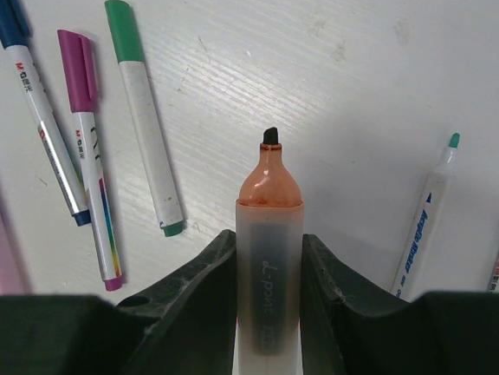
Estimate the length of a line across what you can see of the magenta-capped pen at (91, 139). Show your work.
True size ≈ 13.7 cm
Edges: (73, 32), (117, 288)
Size in pixels = √((117 - 73)² + (288 - 32)²) = 260 px
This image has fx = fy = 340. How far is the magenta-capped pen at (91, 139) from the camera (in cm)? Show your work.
Depth = focal length · true size / size in pixels = 340 · 13.7 / 260 = 17.9 cm
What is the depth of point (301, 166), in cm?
17.9
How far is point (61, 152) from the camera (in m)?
0.183
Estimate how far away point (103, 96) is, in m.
0.183
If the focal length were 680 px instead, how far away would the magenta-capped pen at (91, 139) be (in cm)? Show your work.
Depth = focal length · true size / size in pixels = 680 · 13.7 / 260 = 35.8 cm
